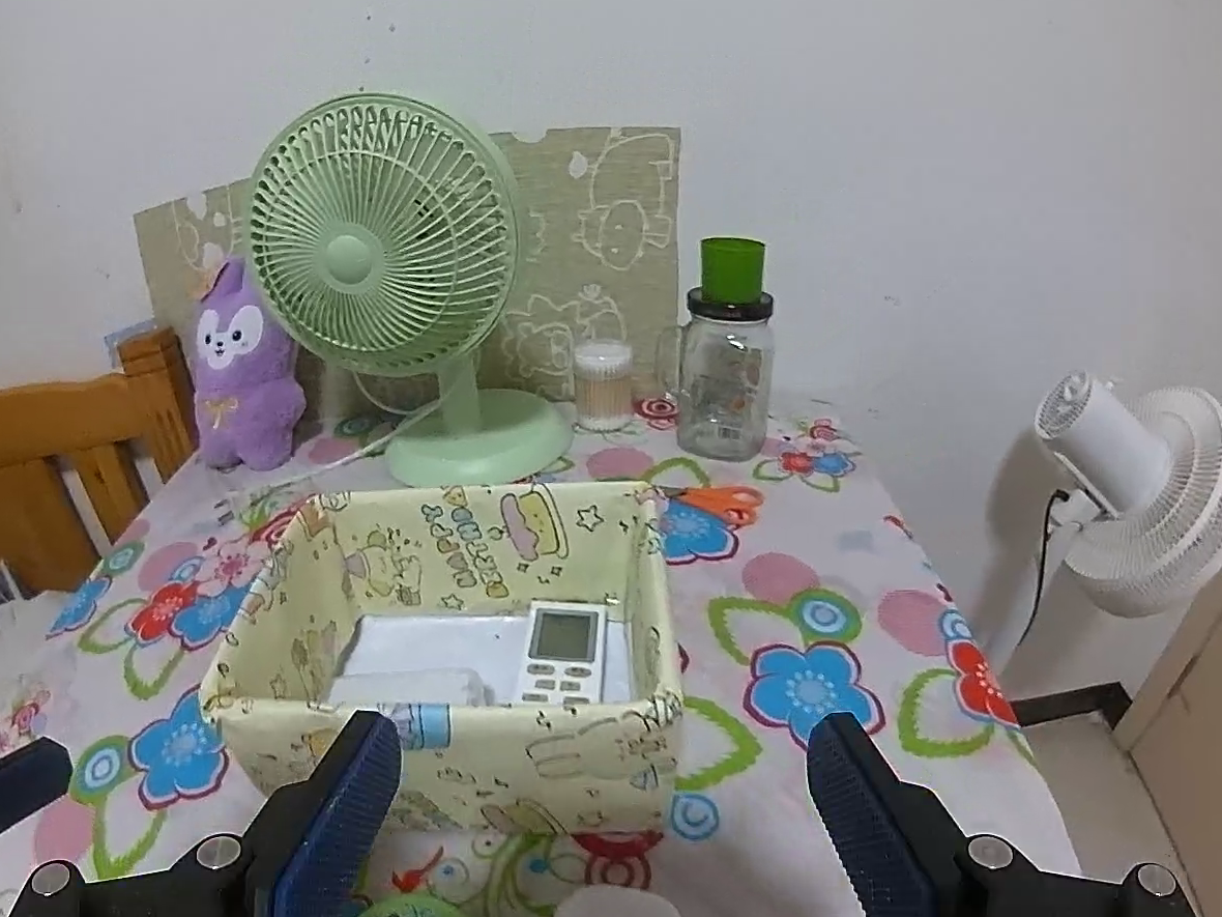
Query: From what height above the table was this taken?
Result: about 27.4 cm
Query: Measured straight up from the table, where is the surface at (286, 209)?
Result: about 25.2 cm
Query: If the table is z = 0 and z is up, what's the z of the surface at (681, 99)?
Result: about 31.1 cm
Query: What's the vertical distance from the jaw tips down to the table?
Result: about 16.6 cm
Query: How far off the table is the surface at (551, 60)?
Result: about 35.3 cm
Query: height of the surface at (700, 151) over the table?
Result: about 25.8 cm
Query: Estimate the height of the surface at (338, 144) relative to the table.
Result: about 29.0 cm
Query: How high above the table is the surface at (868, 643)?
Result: about 0.0 cm
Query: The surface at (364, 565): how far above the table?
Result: about 5.3 cm
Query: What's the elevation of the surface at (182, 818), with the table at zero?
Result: about 0.0 cm
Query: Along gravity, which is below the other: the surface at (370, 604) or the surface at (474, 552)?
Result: the surface at (370, 604)
